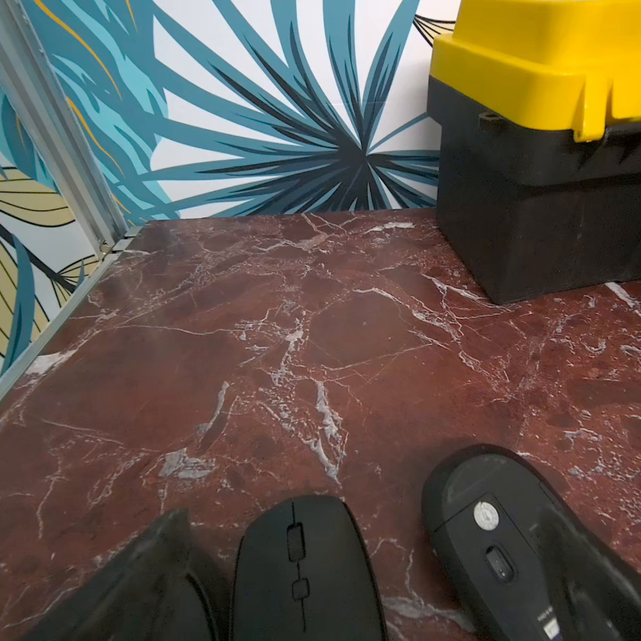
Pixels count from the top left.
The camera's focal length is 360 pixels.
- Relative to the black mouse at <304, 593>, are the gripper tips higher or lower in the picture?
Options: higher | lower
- higher
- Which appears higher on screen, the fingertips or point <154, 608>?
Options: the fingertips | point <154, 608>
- the fingertips
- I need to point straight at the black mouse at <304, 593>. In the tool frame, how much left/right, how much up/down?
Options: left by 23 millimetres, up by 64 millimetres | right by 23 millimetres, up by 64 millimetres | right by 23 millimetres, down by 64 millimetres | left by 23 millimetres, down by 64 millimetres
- left by 23 millimetres, down by 64 millimetres
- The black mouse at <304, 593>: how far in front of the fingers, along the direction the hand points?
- 17 millimetres
